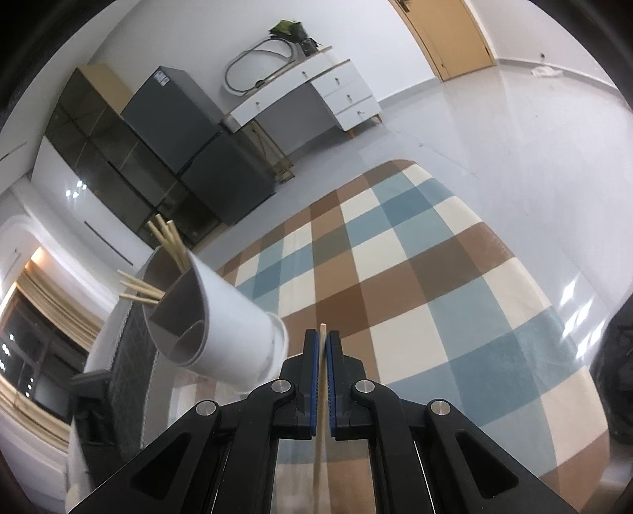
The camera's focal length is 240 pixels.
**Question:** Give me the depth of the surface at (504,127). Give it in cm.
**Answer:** ~80.1 centimeters.

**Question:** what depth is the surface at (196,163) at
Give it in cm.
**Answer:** ~146.9 centimeters.

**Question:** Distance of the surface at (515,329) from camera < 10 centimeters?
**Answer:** No.

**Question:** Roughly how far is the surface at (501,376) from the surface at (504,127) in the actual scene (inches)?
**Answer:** ~51.6 inches.

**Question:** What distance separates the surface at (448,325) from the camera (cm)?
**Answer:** ~19.6 centimeters.

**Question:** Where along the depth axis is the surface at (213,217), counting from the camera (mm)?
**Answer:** ~1910 millimeters.

